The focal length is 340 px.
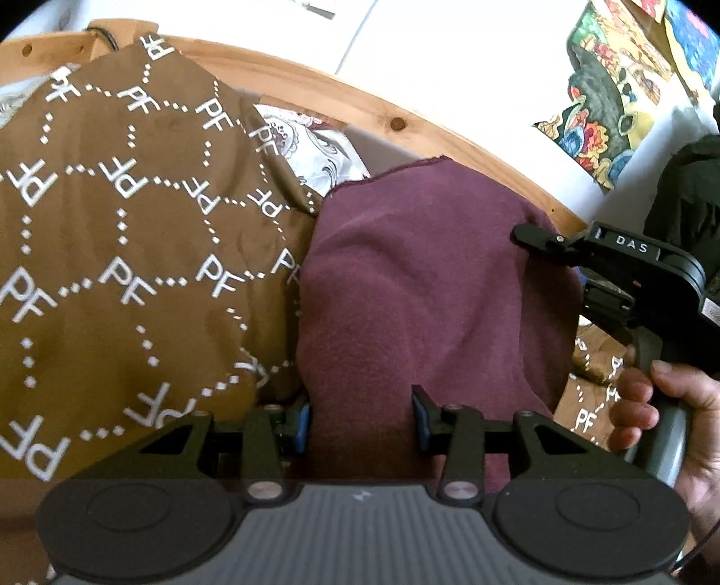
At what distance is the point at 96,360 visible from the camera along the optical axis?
130mm

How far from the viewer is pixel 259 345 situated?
0.704ft

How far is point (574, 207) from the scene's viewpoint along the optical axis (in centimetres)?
54.9

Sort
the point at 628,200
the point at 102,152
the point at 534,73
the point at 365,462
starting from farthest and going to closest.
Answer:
1. the point at 628,200
2. the point at 534,73
3. the point at 102,152
4. the point at 365,462

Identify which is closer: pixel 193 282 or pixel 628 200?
pixel 193 282

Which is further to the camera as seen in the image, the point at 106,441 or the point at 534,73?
the point at 534,73

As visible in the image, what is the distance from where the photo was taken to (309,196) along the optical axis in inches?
12.27

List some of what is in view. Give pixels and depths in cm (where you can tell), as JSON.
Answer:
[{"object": "black garment", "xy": [683, 188]}, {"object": "maroon fleece cloth", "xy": [428, 278]}, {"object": "wooden bed rail", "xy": [396, 121], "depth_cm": 39.8}, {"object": "brown blanket", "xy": [135, 270], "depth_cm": 16.6}]

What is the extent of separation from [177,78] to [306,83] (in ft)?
0.637

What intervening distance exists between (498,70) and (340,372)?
0.551m

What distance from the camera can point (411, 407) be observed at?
12.5 centimetres

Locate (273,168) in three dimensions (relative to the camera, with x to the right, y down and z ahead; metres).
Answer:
(-0.088, -0.135, 0.295)

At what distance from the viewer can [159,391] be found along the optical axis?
150 millimetres

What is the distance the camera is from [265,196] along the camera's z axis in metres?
0.286

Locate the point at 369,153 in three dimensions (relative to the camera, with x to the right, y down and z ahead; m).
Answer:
(0.009, -0.218, 0.435)

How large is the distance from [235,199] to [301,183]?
78 mm

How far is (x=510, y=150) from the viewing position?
19.02 inches

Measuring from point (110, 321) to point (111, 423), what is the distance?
0.055 m
